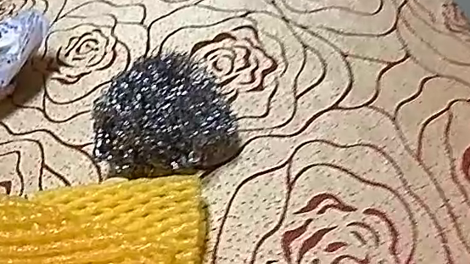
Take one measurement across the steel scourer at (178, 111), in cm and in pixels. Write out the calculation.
Real size: about 6.5 cm
Opposite edges: (93, 120), (232, 107)
Size in pixels = sqrt((232 - 93)^2 + (120 - 107)^2) = 140 px
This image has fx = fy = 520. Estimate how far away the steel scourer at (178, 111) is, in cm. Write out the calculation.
Depth = focal length * real size / size in pixels = 520 * 6.5 / 140 = 24.1 cm
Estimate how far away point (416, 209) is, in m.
0.208
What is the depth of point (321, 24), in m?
0.323
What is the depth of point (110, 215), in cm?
21.3
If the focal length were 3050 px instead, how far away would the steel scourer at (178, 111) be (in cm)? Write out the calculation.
Depth = focal length * real size / size in pixels = 3050 * 6.5 / 140 = 141.6 cm
